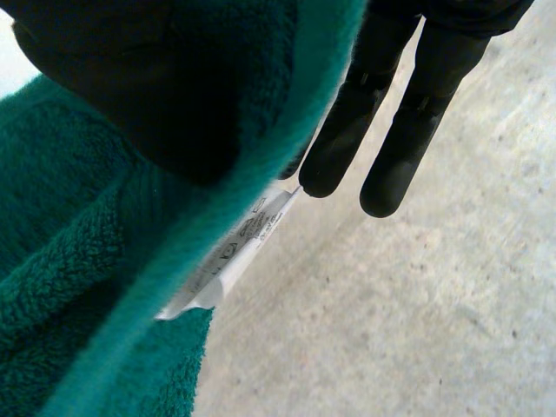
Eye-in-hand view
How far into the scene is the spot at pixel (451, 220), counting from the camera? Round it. 27 in
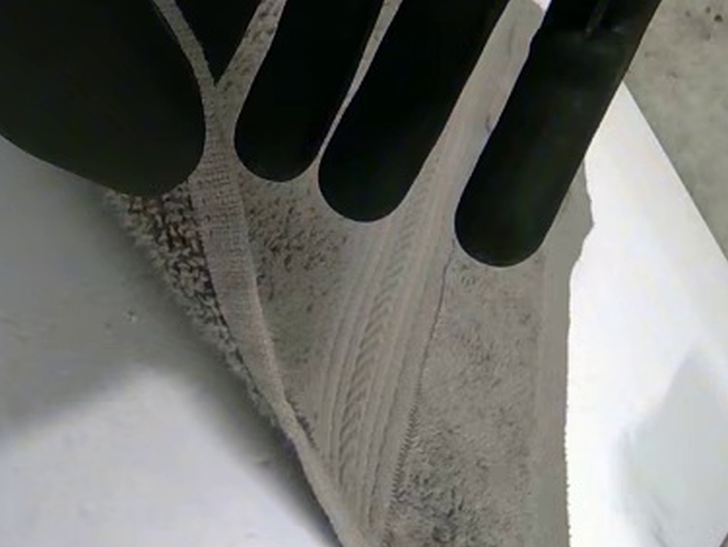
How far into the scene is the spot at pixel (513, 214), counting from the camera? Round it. 5 in
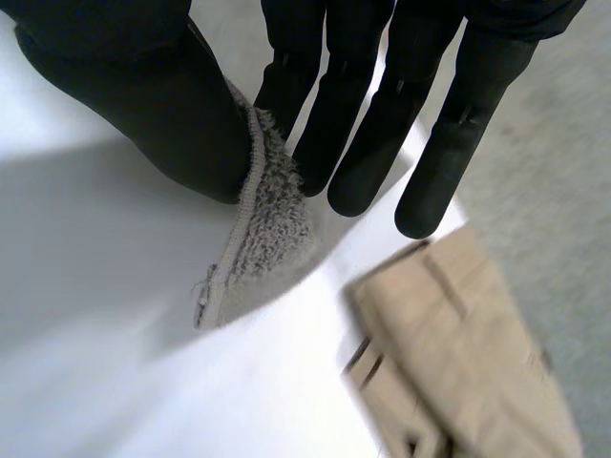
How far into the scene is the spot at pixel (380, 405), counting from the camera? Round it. 9 in
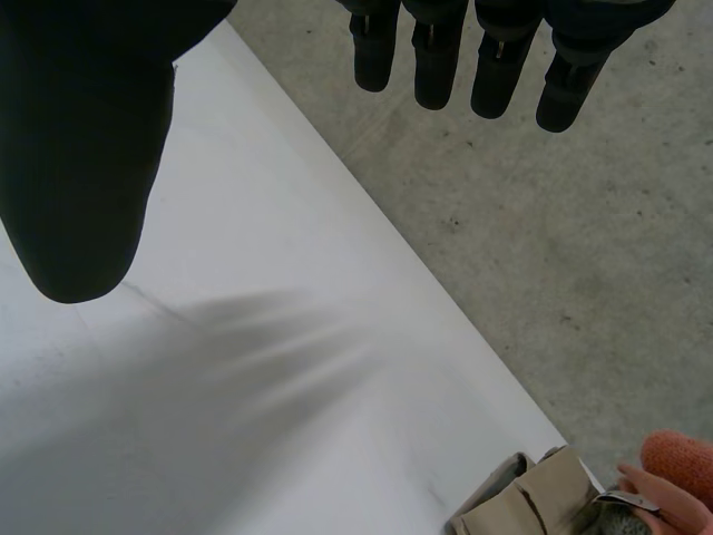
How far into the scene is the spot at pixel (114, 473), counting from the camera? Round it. 6 in
